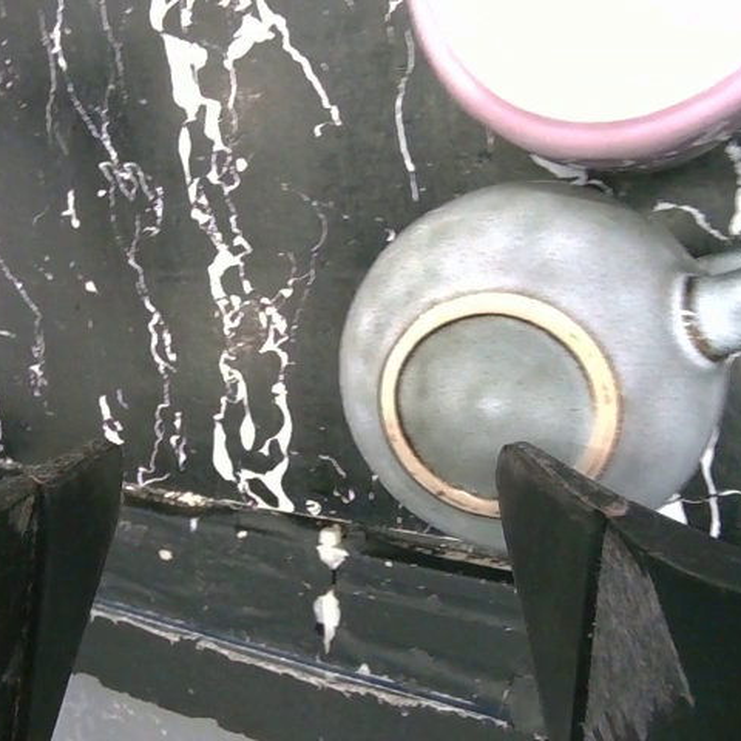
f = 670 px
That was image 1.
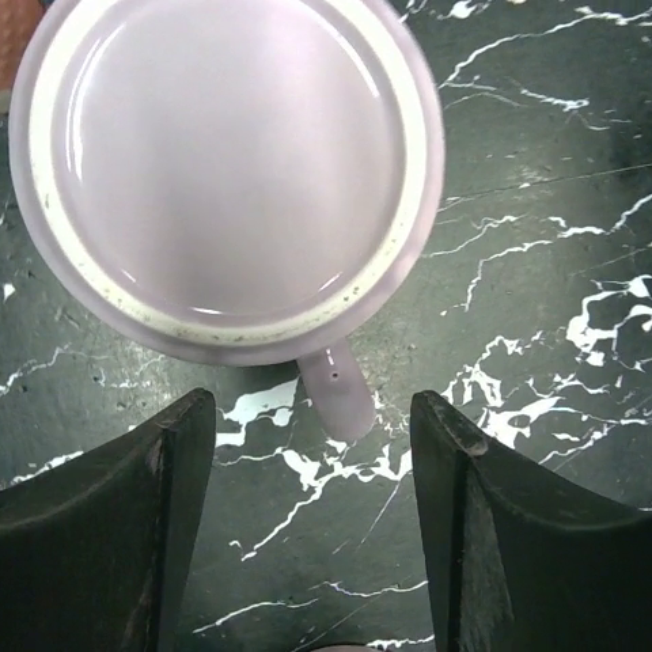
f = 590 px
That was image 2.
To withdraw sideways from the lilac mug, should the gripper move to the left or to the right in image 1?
Left.

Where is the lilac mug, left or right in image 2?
Left.

